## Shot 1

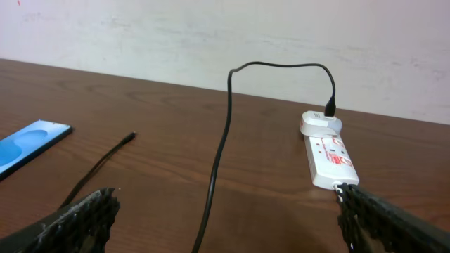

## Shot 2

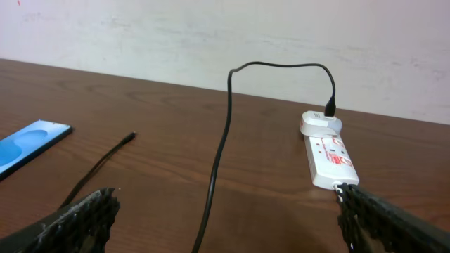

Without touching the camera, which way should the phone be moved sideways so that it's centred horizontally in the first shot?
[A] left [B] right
[B] right

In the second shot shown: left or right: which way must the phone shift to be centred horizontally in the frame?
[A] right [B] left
[A] right

